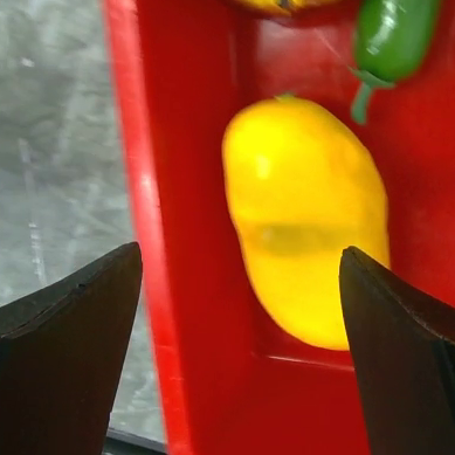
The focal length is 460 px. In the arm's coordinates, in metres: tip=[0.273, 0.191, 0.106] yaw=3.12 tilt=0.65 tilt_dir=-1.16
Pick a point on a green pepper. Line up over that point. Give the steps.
Green pepper: pixel (399, 14)
Going straight down, the gripper lands at: (268, 222)
Error right in the picture ≈ 0.043 m
Error up in the picture ≈ 0.077 m
Picture right, in the arm's axes = (cos(yaw), sin(yaw)) = (cos(3.12), sin(3.12)) = (-1.000, 0.022)
Picture up, in the arm's axes = (-sin(yaw), cos(yaw)) = (-0.022, -1.000)
Move = error right × picture right + error up × picture up = 0.043 × (-1.000, 0.022) + 0.077 × (-0.022, -1.000) = (-0.045, -0.076) m
Target = tip + move = (0.273, 0.191) + (-0.045, -0.076) = (0.228, 0.115) m
Distance to move = √((-0.045)² + (-0.076)²) = 0.088 m
Lined up before the move (within 0.02 m)? 0.088 ≥ 0.02, so no
